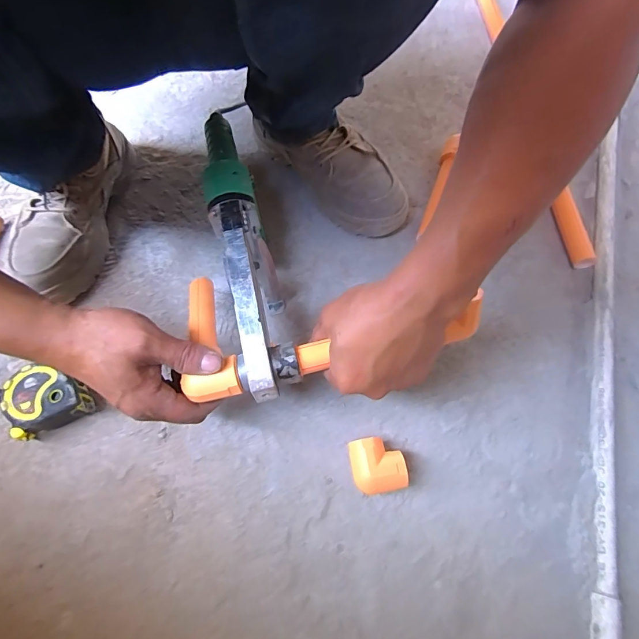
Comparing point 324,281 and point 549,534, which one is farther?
point 324,281

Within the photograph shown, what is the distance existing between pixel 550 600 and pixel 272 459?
0.897ft

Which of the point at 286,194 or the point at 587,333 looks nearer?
the point at 587,333

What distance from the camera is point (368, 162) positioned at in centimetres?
50.3

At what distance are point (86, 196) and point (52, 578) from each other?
1.345 ft

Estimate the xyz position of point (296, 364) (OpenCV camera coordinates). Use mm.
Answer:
(-20, 38, 320)

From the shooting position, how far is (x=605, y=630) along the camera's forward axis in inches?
12.32

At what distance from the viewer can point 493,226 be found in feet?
0.828

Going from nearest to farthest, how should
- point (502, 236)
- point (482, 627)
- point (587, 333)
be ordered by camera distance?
point (502, 236) → point (482, 627) → point (587, 333)

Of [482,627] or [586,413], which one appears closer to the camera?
[482,627]

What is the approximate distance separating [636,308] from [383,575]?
0.419 meters

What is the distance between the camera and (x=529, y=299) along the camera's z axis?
0.483 m

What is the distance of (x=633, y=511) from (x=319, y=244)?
0.437 metres

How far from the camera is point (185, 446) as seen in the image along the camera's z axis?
0.404 meters

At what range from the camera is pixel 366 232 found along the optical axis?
1.657ft

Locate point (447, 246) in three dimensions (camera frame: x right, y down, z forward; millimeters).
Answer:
(86, -49, 260)

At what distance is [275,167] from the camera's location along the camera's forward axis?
1.896 feet

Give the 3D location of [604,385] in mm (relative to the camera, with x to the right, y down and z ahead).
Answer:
(295, 68, 402)

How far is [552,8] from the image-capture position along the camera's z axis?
0.230 metres

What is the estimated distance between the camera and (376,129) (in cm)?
61.4

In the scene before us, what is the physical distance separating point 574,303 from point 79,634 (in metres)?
0.607

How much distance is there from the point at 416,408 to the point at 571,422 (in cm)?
15.8

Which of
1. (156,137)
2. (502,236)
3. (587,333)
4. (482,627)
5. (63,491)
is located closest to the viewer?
(502,236)
